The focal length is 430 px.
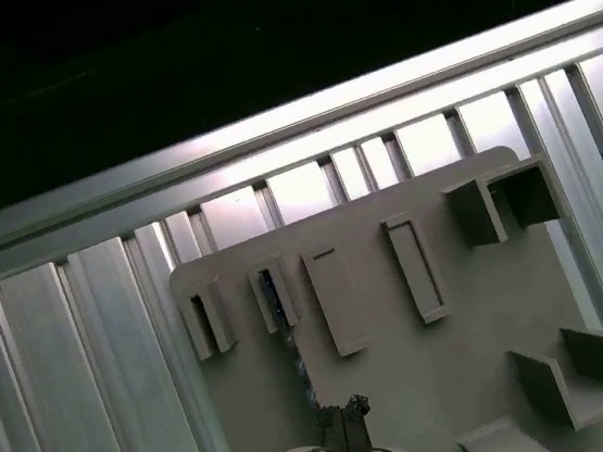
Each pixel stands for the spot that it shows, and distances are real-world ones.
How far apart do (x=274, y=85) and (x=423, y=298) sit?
0.795 meters

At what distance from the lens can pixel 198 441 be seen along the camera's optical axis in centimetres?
23.0

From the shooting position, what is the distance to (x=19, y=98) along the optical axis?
0.923 m

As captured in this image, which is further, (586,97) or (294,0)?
(294,0)

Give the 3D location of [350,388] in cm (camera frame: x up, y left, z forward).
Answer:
(-8.8, -2.7, 22.9)

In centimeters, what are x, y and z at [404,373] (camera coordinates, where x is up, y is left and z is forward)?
(-8.0, -5.6, 23.0)

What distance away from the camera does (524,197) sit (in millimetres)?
224

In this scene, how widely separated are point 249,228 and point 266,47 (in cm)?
82.3

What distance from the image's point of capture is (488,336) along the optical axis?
0.231 metres

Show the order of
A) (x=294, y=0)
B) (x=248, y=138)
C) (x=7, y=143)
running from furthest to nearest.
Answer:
(x=294, y=0)
(x=7, y=143)
(x=248, y=138)

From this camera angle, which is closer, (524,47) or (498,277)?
(498,277)

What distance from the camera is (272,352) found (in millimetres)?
231

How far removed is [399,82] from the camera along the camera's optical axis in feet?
0.821

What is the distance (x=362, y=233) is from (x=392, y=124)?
0.067m

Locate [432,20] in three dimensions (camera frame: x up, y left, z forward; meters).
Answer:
(0.460, -0.294, 0.967)

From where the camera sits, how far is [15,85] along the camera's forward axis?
924mm

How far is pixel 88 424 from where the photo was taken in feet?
0.759

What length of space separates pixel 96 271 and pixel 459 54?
242 mm

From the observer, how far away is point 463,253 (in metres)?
0.236

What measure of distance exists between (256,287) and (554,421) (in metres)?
0.180

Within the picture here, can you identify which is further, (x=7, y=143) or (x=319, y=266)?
(x=7, y=143)

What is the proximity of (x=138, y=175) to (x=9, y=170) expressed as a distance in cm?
83.4

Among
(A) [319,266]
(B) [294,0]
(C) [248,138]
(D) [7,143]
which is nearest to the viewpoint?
(A) [319,266]
